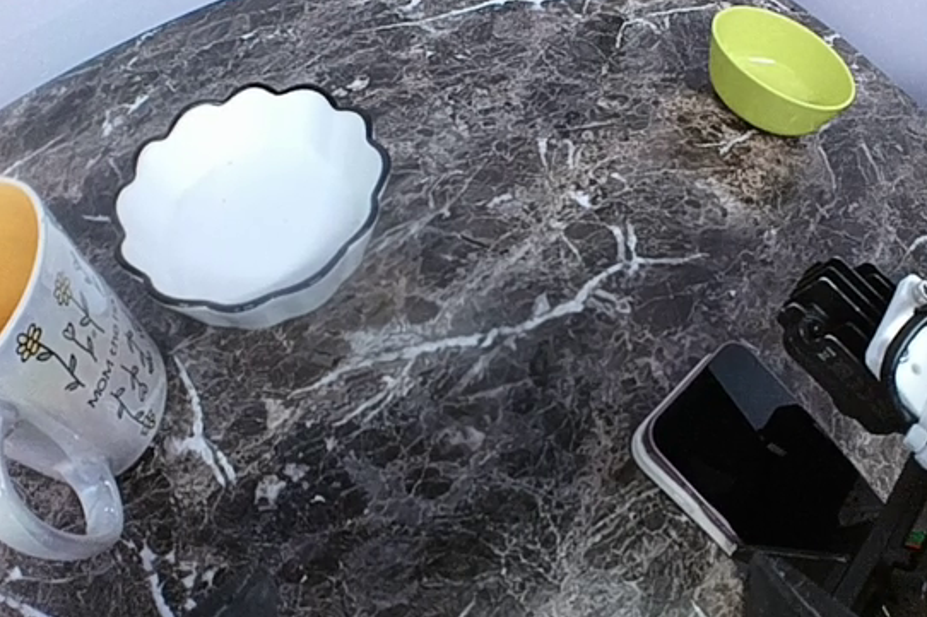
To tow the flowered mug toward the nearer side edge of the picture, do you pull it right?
no
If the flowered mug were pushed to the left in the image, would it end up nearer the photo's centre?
no
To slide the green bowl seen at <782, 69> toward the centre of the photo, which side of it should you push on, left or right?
right
